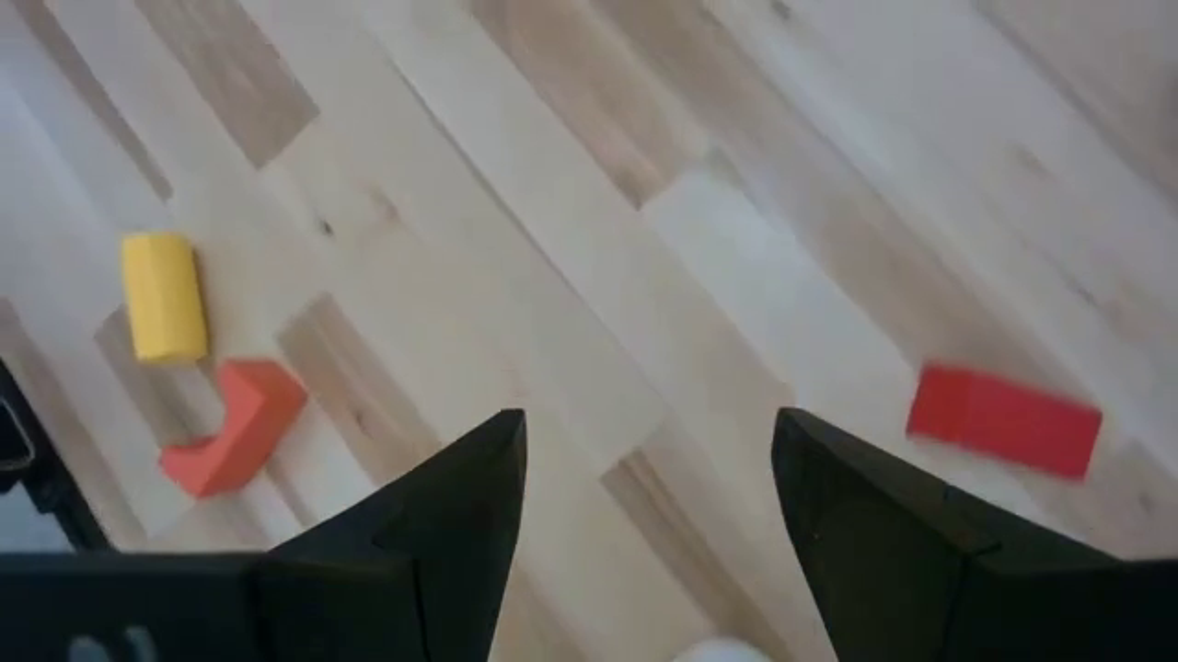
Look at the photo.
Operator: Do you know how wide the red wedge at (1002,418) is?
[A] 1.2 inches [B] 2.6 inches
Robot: A
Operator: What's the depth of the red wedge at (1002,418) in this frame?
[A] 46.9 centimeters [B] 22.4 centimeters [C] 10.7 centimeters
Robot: B
